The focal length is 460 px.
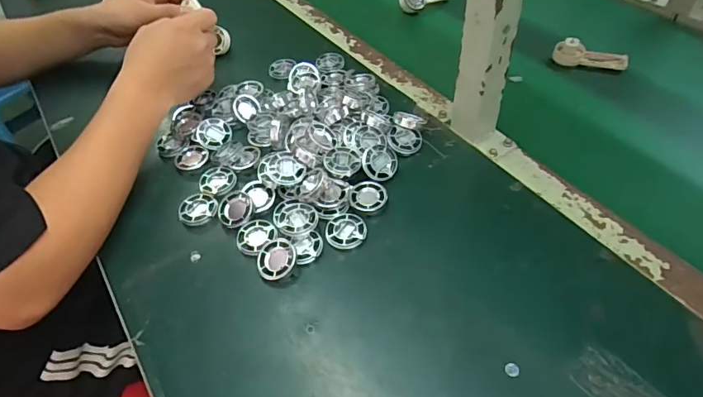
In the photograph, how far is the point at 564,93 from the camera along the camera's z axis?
64.5cm

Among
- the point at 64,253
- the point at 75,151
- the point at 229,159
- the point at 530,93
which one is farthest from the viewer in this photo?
the point at 530,93

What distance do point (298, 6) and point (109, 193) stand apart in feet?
1.551

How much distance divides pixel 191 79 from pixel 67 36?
0.247 m

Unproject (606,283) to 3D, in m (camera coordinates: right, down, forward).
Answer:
(0.223, 0.074, 0.403)

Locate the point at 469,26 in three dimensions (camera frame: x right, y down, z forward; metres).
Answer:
(0.116, -0.168, 0.450)

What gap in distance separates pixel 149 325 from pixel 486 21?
0.414 meters

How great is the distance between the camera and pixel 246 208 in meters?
0.476

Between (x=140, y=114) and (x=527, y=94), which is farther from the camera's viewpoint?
(x=527, y=94)

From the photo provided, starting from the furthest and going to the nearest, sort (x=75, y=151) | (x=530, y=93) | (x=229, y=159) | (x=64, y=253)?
(x=530, y=93)
(x=229, y=159)
(x=75, y=151)
(x=64, y=253)

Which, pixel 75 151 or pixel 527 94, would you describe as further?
pixel 527 94

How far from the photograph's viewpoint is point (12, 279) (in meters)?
0.388

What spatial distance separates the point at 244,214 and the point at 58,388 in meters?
0.355

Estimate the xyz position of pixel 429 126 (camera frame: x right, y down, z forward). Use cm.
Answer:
(9.5, -8.6, 55.6)

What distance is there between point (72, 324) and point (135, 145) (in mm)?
244

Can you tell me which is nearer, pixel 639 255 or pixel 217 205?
pixel 639 255

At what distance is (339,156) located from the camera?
1.619 feet

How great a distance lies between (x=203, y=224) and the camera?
1.578 feet

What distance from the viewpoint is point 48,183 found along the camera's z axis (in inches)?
16.89

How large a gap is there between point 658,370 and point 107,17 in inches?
30.28

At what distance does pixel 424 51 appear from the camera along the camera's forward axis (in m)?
0.699

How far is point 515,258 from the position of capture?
425mm

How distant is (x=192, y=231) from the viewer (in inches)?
18.81
